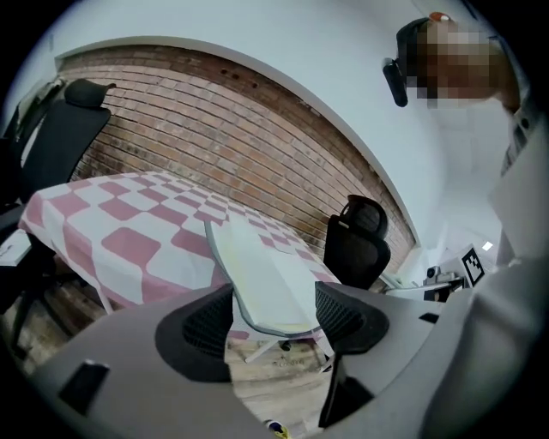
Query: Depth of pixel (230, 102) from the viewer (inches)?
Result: 20.0
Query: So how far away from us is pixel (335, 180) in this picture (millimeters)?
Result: 800
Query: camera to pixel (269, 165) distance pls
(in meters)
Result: 0.671
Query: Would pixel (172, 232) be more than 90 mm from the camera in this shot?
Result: yes
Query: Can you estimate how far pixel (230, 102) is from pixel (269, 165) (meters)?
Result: 0.398
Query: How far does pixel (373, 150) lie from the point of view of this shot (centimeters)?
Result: 64.8
